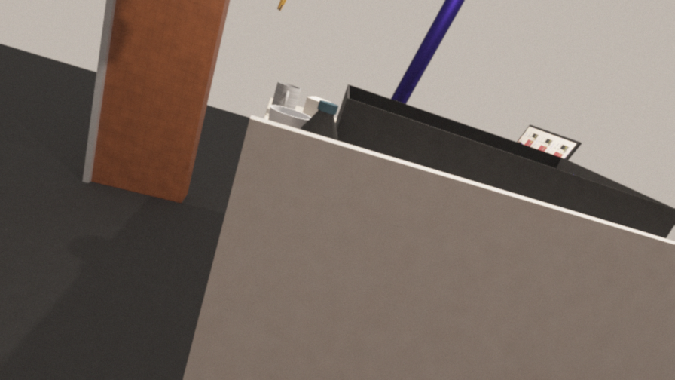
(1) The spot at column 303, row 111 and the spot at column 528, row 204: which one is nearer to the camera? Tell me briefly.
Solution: I'd say the spot at column 528, row 204.
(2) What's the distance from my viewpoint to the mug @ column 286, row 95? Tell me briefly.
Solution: I'd estimate 116.6 cm.
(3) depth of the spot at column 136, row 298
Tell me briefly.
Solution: About 156.6 cm.
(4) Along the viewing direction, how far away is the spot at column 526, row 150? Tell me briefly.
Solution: The depth is 104.4 cm.
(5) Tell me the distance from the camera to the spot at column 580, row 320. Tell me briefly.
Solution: Somewhere near 58.1 cm.
